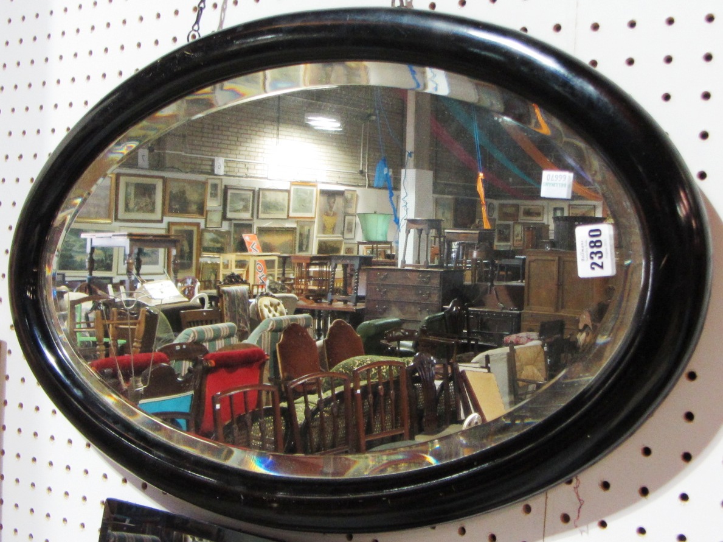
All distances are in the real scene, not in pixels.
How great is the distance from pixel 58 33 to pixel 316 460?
84 centimetres

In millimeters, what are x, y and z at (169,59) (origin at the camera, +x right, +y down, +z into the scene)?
(-248, -273, 886)

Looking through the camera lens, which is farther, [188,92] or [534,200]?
[188,92]

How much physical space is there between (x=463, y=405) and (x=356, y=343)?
153mm

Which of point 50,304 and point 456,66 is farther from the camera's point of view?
point 50,304

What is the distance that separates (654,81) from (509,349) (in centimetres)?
30

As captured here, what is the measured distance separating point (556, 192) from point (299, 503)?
0.45 m

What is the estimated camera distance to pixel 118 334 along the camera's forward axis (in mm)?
1008

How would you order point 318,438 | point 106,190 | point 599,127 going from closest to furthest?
point 599,127 < point 318,438 < point 106,190

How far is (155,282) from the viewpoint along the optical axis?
974 millimetres

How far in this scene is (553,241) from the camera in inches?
26.1

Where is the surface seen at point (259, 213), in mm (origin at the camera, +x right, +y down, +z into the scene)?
(-133, -75, 891)

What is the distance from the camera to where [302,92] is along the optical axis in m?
0.84

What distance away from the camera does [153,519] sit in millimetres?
942

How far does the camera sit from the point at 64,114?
113cm

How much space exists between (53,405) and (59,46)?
60 cm

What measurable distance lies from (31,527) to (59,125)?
0.68 m

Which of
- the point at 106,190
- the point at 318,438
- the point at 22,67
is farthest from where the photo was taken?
the point at 22,67

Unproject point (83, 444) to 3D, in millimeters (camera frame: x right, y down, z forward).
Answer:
(-447, 279, 1102)

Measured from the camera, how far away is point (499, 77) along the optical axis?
670mm

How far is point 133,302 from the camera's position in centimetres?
100

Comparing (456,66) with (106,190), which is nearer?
(456,66)

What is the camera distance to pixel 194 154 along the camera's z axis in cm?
93
